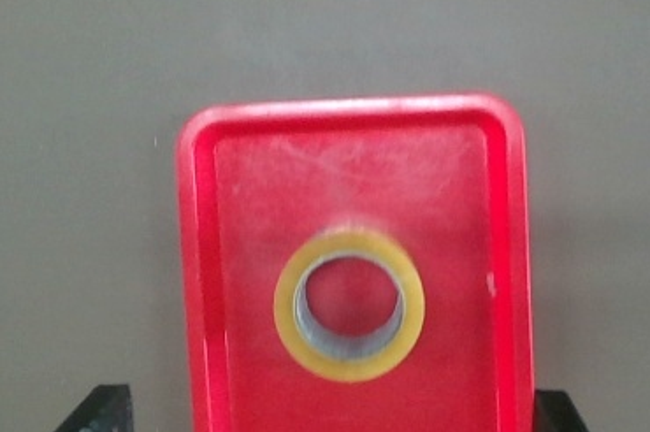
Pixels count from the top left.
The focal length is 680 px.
Operator: What's the forward offset of the tape at (338,357) from the fingertips along the tool axis?
(a) 335 millimetres
(b) 558 millimetres
(c) 201 millimetres
Robot: (a)
Operator: Should the hand be moved left or right to match up with the tape at (338,357)?
(a) right
(b) left
Robot: (b)
